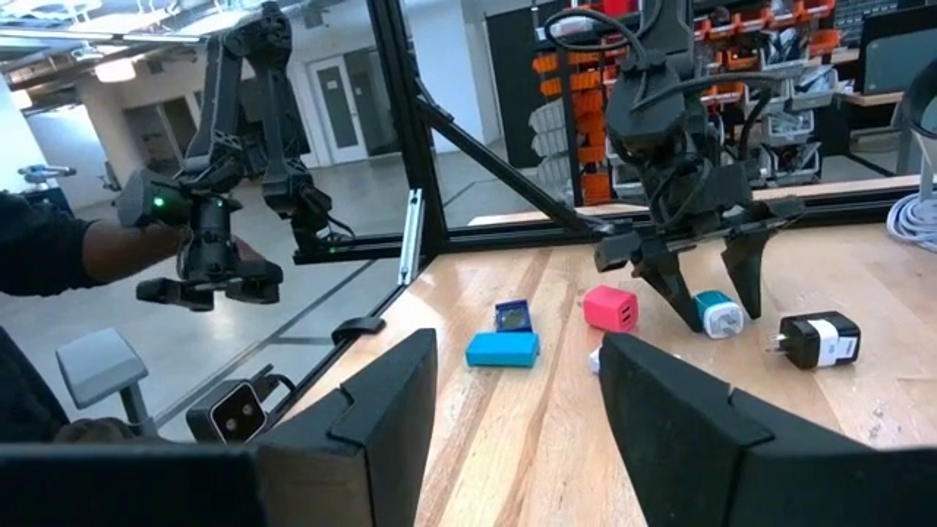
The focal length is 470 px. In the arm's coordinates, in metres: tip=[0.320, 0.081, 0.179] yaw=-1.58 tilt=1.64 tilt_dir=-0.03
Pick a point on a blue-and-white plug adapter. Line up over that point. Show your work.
Blue-and-white plug adapter: at (721, 312)
Spot straight below the gripper: below the picture
Error right in the picture ~ 0.180 m
Error up in the picture ~ 0.270 m
Picture right, in the arm's axes = (cos(yaw), sin(yaw)) = (cos(-1.58), sin(-1.58)) = (-0.009, -1.000)
Picture up, in the arm's axes = (-sin(yaw), cos(yaw)) = (1.000, -0.009)
Move = error right * picture right + error up * picture up = 0.180 * (-0.009, -1.000) + 0.270 * (1.000, -0.009) = (0.268, -0.182) m
Target = tip + move = (0.320, 0.081) + (0.268, -0.182) = (0.588, -0.101) m
Length of the move = sqrt(0.268**2 + (-0.182)**2) = 0.324 m
Lined up to begin with (within 0.02 m)? 0.324 >= 0.02, so no
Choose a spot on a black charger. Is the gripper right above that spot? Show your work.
Black charger: at (817, 337)
Spot straight below the gripper: below the picture
Error right in the picture ~ 0.215 m
Error up in the picture ~ 0.203 m
Picture right, in the arm's axes = (cos(yaw), sin(yaw)) = (cos(-1.58), sin(-1.58)) = (-0.009, -1.000)
Picture up, in the arm's axes = (-sin(yaw), cos(yaw)) = (1.000, -0.009)
Move = error right * picture right + error up * picture up = 0.215 * (-0.009, -1.000) + 0.203 * (1.000, -0.009) = (0.201, -0.217) m
Target = tip + move = (0.320, 0.081) + (0.201, -0.217) = (0.521, -0.136) m
Length of the move = sqrt(0.201**2 + (-0.217)**2) = 0.296 m
Lined up (within 0.02 m)? 0.296 >= 0.02, so no
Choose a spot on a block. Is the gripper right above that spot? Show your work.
Block: at (609, 305)
Spot straight below the gripper: below the picture
Error right in the picture ~ 0.095 m
Error up in the picture ~ 0.303 m
Picture right, in the arm's axes = (cos(yaw), sin(yaw)) = (cos(-1.58), sin(-1.58)) = (-0.009, -1.000)
Picture up, in the arm's axes = (-sin(yaw), cos(yaw)) = (1.000, -0.009)
Move = error right * picture right + error up * picture up = 0.095 * (-0.009, -1.000) + 0.303 * (1.000, -0.009) = (0.302, -0.098) m
Target = tip + move = (0.320, 0.081) + (0.302, -0.098) = (0.622, -0.017) m
Length of the move = sqrt(0.302**2 + (-0.098)**2) = 0.318 m
Lined up (within 0.02 m)? 0.318 >= 0.02, so no
